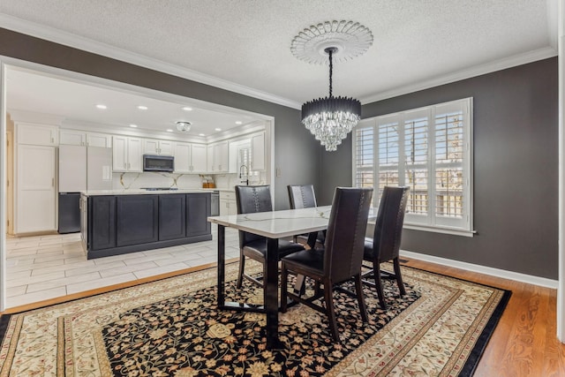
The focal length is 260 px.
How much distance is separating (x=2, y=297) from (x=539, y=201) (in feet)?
16.7

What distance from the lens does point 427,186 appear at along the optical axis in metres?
3.57

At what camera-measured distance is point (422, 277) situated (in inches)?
116

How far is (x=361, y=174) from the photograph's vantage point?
14.2 feet

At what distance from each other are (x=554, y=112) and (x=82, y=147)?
761cm

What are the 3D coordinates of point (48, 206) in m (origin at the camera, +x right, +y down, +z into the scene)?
(-4.74, 0.36, 5.32)

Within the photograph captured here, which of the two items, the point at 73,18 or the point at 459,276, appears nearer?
the point at 73,18

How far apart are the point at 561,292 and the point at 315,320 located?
5.45ft

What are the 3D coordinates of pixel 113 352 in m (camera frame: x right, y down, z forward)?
(-1.04, 1.01, 1.62)

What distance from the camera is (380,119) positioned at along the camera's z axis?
4.07 metres

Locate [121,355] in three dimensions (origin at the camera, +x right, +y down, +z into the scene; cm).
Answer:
(-98, 101, 160)

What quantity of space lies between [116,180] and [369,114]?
6116 mm

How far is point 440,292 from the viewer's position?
2.54m

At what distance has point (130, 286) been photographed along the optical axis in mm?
2666

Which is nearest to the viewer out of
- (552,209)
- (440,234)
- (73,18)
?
(73,18)

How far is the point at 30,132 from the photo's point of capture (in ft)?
16.8

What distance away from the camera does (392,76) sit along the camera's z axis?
11.1ft

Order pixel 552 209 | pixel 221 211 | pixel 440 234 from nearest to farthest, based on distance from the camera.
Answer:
pixel 552 209 < pixel 440 234 < pixel 221 211

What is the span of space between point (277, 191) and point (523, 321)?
3.15 metres

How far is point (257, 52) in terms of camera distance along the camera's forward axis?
2.79m

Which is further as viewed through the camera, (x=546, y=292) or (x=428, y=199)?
(x=428, y=199)

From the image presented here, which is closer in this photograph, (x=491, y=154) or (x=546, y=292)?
(x=546, y=292)

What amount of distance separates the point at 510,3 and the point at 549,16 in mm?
476
